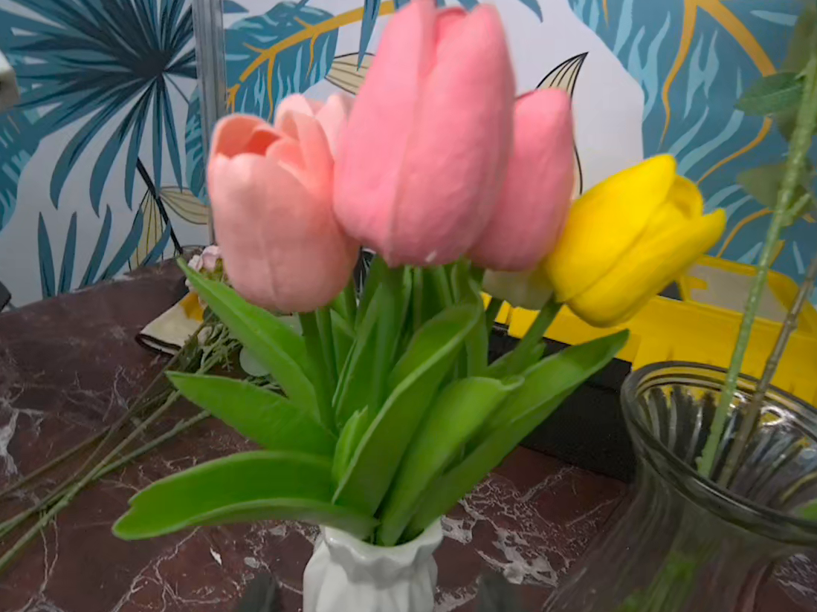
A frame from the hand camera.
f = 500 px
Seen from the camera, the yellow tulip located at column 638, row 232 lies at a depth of 129 mm.
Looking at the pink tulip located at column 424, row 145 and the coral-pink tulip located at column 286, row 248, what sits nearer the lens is the pink tulip.
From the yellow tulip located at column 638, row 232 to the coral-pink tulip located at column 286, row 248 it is 90 mm.
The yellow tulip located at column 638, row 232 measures 32 mm across.
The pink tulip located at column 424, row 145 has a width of 30 mm.
